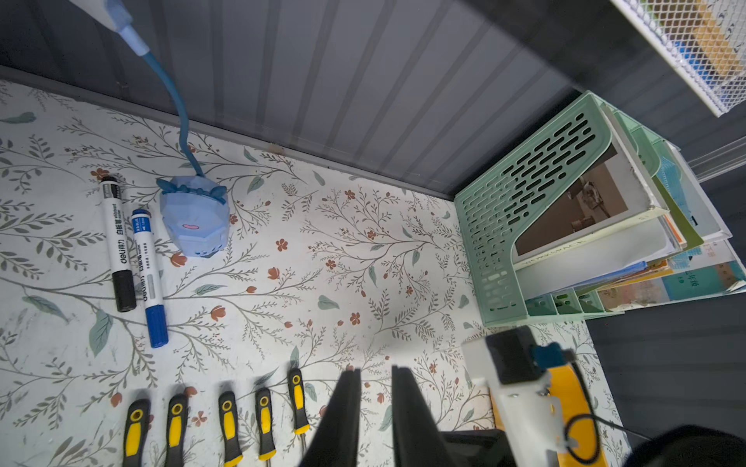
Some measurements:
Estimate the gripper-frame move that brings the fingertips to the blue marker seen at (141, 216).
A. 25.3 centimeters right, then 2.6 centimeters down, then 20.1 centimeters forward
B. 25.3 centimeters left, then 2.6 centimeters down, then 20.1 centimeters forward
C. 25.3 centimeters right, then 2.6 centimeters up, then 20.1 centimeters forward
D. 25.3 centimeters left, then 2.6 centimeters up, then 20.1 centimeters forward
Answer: B
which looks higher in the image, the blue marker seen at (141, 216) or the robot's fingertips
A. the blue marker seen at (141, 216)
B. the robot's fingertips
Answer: A
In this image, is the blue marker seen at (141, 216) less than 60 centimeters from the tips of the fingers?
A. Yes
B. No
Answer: A
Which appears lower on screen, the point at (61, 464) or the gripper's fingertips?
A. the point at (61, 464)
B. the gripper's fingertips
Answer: A
